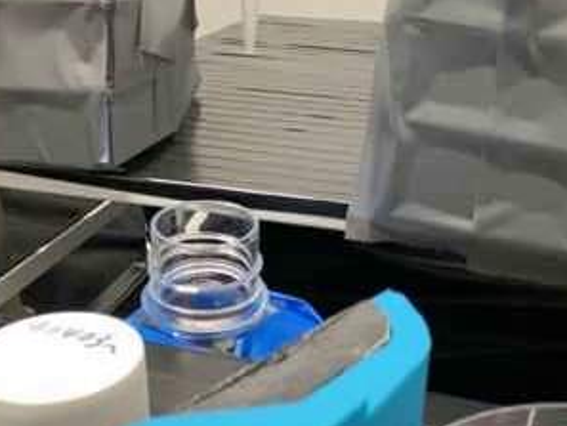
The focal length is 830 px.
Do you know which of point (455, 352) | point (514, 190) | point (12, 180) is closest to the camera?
point (514, 190)

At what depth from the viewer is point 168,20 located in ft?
1.28

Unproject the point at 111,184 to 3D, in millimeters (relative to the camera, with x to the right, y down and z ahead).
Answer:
(-77, -13, 371)

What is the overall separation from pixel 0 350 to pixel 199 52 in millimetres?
498

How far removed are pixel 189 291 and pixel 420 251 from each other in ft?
0.37

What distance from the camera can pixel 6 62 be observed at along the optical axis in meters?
0.35

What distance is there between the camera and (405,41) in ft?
0.93

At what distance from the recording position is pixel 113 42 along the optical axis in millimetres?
347

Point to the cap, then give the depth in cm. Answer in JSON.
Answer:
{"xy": [54, 384], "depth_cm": 17.2}

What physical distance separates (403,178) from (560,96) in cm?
6.0

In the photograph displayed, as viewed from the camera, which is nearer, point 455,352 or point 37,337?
point 37,337

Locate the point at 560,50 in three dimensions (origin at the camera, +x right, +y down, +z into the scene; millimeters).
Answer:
(89, -52, 271)

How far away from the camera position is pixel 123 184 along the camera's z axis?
0.37 metres

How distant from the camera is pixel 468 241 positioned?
305mm

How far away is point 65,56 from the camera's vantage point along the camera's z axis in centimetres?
34.7

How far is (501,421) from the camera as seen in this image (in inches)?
6.91

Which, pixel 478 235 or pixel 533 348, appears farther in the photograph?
pixel 533 348

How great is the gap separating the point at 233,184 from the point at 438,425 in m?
0.18
